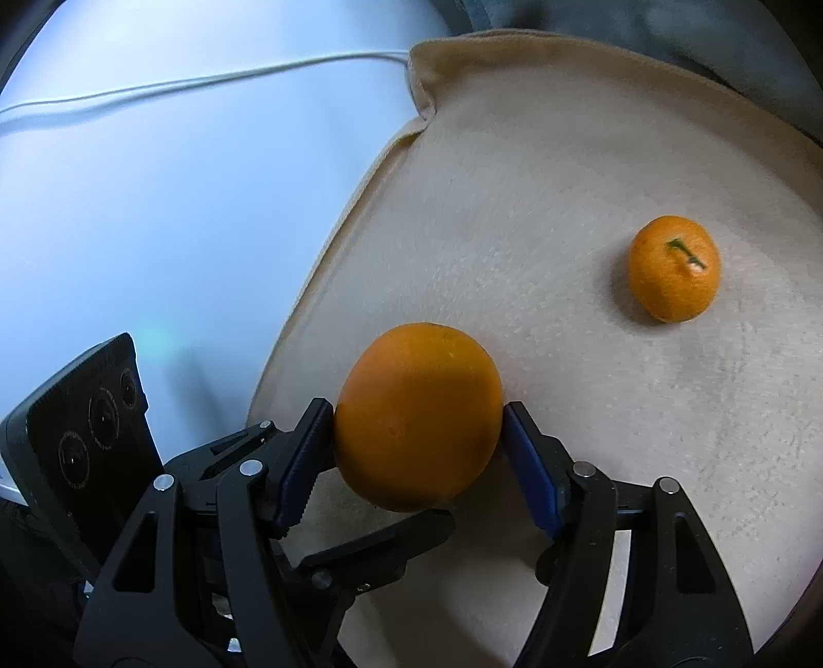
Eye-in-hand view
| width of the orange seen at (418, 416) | 0.06 meters |
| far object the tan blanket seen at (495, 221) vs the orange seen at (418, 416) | the tan blanket |
